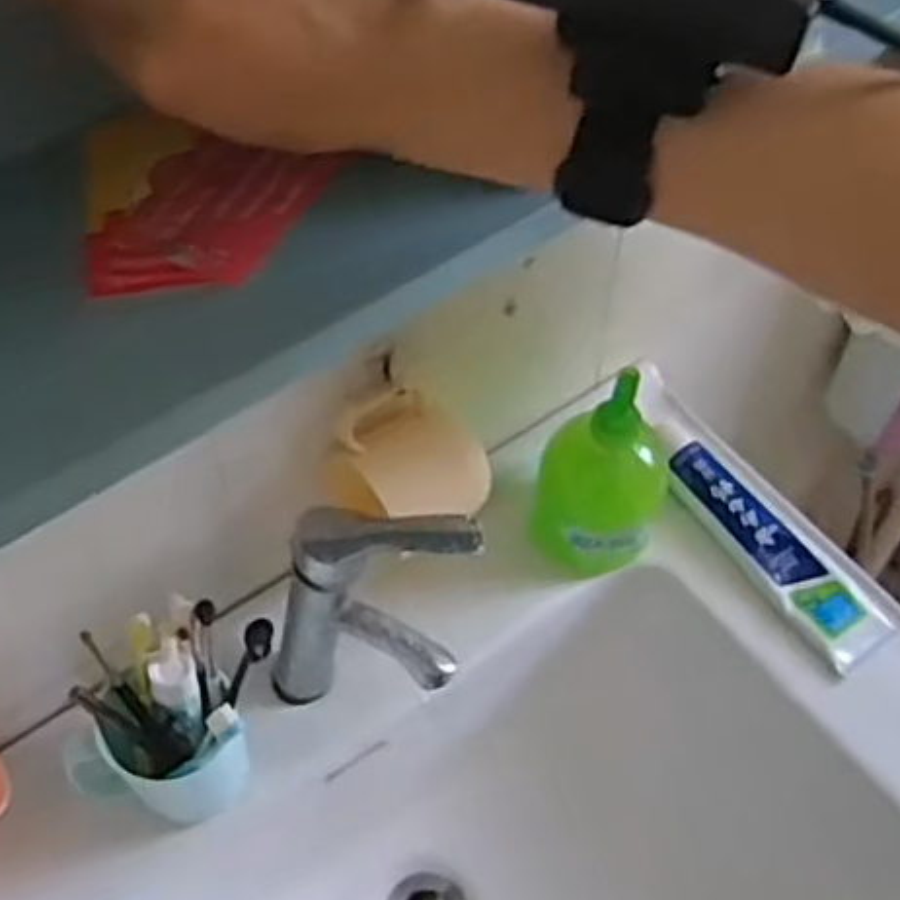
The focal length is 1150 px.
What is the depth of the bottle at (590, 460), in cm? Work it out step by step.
Opposite edges: (636, 367), (563, 572)
Real size ≈ 14.1 cm
Apparent size = √((636 - 563)² + (572 - 367)²) = 218 px
Distance = focal length × real size / apparent size = 1150 × 14.1 / 218 = 74.4 cm
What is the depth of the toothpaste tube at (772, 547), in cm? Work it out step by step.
Opposite edges: (657, 424), (868, 654)
Real size ≈ 21.5 cm
Apparent size = √((868 - 657)² + (654 - 424)²) = 312 px
Distance = focal length × real size / apparent size = 1150 × 21.5 / 312 = 79.2 cm
